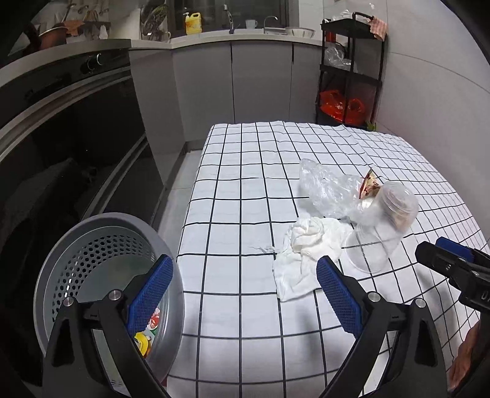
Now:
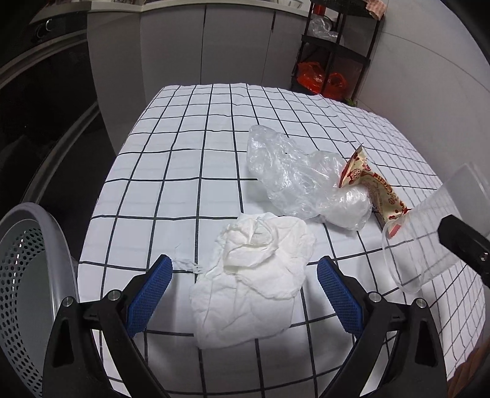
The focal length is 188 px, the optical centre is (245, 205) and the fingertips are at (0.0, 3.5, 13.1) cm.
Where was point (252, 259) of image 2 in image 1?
[310, 240]
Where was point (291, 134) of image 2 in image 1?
[324, 164]
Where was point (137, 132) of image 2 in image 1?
[207, 164]
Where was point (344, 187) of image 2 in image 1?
[362, 198]
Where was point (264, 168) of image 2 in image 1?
[310, 185]
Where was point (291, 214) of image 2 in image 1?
[328, 215]
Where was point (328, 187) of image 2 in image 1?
[350, 197]
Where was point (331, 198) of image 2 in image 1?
[352, 204]
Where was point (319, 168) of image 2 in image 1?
[344, 185]
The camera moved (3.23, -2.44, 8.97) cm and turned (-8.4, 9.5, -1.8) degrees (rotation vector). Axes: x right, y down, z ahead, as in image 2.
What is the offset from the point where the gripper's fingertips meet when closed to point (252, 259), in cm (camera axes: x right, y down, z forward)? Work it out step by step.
Same point in image 1: (310, 240)
Lens distortion: small
Corrected for the turn = (310, 240) rotated by (8.4, -9.5, 1.8) degrees = (275, 213)
Shift in y = 213 - 259 = -46 px
Pixels from centre = 213 - 205 = 8 px
Depth = (focal length * move down - pixels from centre * move ahead) / shift = (188 * (-2.44) - 8 * 8.97) / (-46) = (-458.72 - 71.76) / (-46) = -530.48 / (-46) = 11.5 cm
Right of the camera = (x - centre x) * depth / focal length = (252 - 245) * 11.5 / 188 = 0.4 cm
Down from the camera = (y - centre y) * depth / focal length = (259 - 205) * 11.5 / 188 = 3.3 cm
Offset = (right, down, depth) - fingertips = (0.4, 3.3, 11.5) - (0.0, 3.5, 13.1) = (0.4, -0.2, -1.6) cm
Between the fingers? yes
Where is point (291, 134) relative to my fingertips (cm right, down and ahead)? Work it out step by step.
Same point in image 1: (324, 164)
Lens distortion: small
Corrected for the turn = (324, 164) rotated by (8.4, -9.5, 1.8) degrees = (293, 139)
Shift in y = 139 - 134 = 5 px, too small to triangulate
Depth ~ 26.0 cm
Right of the camera ~ 6.9 cm
Down from the camera ~ -10.5 cm
Offset = (right, down, depth) - fingertips = (6.9, -10.5, 26.0) - (0.0, 3.5, 13.1) = (6.9, -14.0, 12.9) cm
Between the fingers? no
